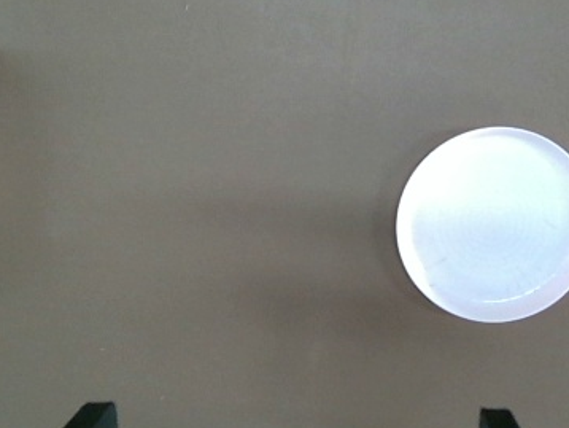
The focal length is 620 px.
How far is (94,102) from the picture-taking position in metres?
0.61

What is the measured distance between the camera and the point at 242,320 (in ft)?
2.05

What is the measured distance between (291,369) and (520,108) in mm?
339

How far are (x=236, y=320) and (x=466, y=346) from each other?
9.09 inches

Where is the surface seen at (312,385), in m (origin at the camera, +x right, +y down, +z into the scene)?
(0.029, 0.174, 0.628)

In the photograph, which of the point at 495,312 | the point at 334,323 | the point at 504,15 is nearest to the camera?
the point at 504,15

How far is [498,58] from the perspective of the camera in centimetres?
54.4

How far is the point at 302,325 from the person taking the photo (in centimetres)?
61.8

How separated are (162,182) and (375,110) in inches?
8.54

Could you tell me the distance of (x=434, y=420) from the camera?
0.62m

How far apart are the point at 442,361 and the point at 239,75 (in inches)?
13.49

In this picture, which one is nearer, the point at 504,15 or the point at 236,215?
the point at 504,15

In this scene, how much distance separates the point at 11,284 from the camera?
65.3cm

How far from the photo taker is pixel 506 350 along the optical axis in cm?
59.3

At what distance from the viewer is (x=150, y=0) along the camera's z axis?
22.86 inches

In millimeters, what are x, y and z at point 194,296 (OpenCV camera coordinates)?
(-88, 82, 628)

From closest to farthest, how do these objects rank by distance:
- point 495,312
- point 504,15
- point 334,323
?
point 504,15 < point 495,312 < point 334,323

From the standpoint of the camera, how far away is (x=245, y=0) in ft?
1.86

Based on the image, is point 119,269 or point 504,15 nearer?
point 504,15

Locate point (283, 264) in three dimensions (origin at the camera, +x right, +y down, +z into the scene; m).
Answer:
(0.000, 0.050, 0.609)

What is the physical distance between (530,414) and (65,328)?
0.48 metres

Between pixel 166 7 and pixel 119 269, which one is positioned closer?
pixel 166 7

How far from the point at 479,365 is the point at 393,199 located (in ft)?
0.62
